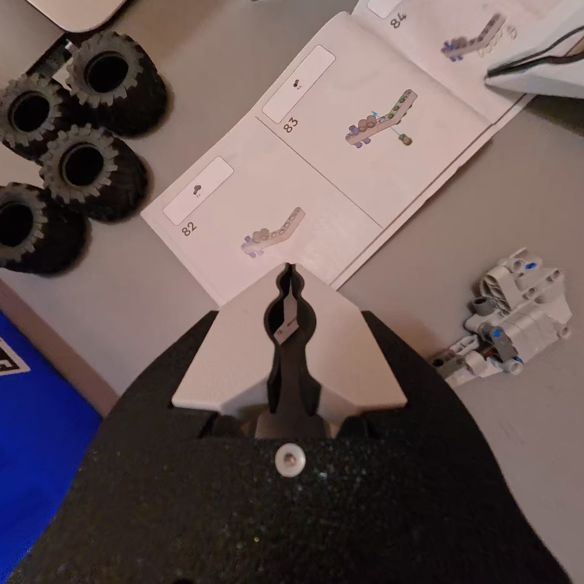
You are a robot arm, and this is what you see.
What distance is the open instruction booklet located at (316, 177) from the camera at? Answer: It's 15.8 centimetres away.
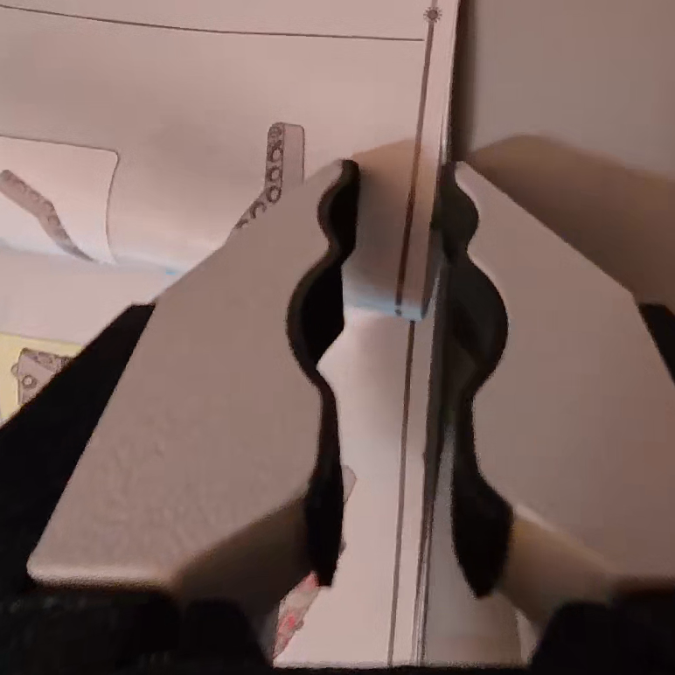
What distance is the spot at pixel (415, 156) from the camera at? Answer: It's 15.2 centimetres away.
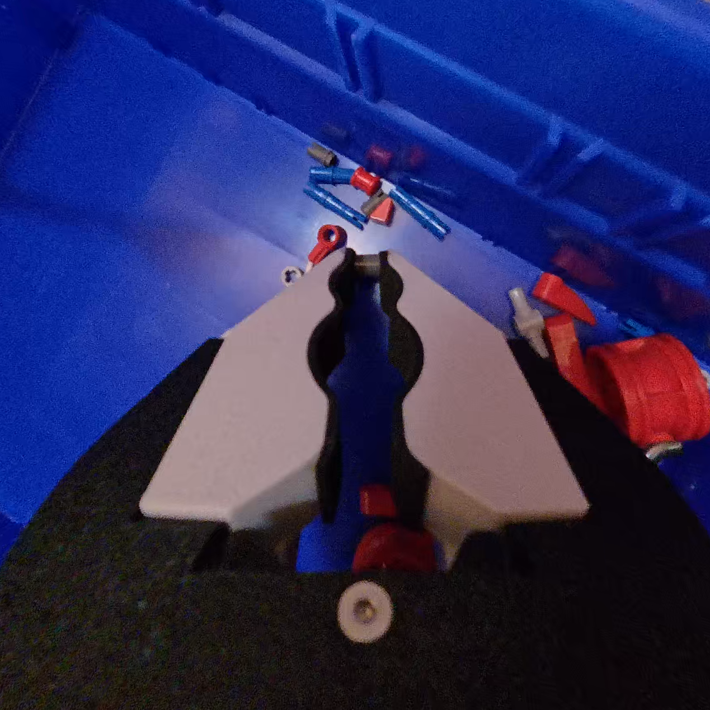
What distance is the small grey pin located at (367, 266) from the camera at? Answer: It's 14.5 centimetres away.
